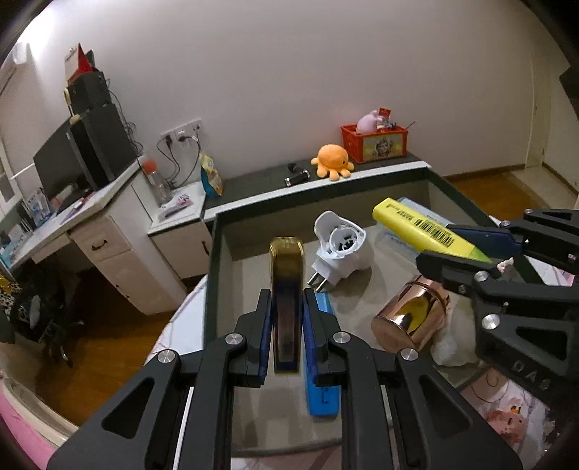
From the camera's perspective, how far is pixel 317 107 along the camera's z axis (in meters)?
1.045

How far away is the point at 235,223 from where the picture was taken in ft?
0.820

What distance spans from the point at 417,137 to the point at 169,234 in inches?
63.57

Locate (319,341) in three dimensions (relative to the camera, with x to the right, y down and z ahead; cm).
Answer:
(1.3, 3.8, 7.5)

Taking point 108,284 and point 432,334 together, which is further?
point 108,284

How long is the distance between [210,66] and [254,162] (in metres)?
0.603

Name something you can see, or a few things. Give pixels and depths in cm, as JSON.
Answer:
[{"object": "red crate", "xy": [374, 142], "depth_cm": 99.5}, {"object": "grey-lined tray", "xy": [224, 253], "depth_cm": 23.2}, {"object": "narrow gold-and-dark case", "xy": [286, 274], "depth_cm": 10.0}, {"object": "shiny copper can", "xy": [413, 319], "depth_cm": 12.1}, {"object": "orange plush octopus", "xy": [333, 161], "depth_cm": 95.0}]

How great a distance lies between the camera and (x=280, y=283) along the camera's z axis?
10.1cm

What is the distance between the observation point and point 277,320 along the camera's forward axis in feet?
0.349

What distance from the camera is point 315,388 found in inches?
5.13

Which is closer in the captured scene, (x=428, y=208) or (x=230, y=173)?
(x=428, y=208)

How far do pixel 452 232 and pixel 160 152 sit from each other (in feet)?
4.278

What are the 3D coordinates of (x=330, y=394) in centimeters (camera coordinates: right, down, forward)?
(3.2, 10.9, 12.5)

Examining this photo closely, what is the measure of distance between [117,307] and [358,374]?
1.668 meters

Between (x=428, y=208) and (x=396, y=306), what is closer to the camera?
(x=396, y=306)

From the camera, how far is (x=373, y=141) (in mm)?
990

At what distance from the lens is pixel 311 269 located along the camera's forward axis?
228mm

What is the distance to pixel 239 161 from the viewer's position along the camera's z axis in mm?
1176
